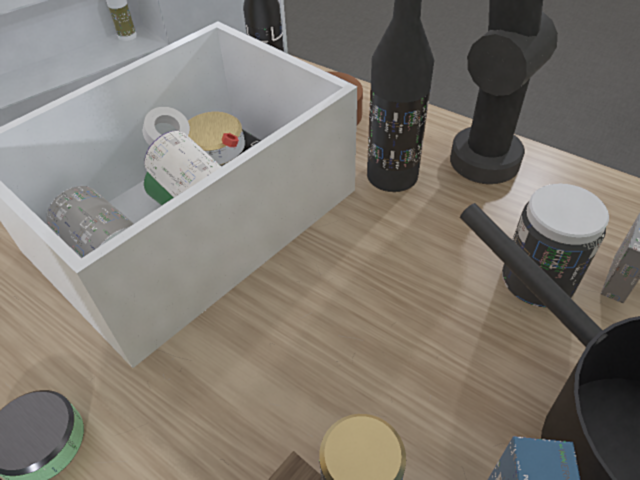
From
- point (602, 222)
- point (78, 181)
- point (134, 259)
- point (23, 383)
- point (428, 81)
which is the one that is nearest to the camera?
point (134, 259)

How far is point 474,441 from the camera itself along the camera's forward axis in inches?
21.12

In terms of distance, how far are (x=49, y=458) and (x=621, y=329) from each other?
0.54 meters

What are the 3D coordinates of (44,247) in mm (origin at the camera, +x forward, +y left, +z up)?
(529, 268, -7)

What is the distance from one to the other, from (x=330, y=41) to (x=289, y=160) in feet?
7.62

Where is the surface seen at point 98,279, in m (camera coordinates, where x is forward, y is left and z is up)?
(0.498, 0.203, -0.036)

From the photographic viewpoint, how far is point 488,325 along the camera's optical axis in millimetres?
625

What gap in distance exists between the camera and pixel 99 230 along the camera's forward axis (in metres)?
0.64

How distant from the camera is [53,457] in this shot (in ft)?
1.67

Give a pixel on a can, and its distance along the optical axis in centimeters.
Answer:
[38, 435], 51.8 centimeters

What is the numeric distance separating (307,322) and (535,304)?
266mm

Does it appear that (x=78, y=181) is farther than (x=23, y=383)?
Yes

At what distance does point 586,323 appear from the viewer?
1.597 feet

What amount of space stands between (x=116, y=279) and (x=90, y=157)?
27.4 cm

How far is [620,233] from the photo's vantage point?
2.333ft

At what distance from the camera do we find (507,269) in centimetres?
64.2

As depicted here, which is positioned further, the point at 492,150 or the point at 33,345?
the point at 492,150

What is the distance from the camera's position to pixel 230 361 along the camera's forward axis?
0.60 meters
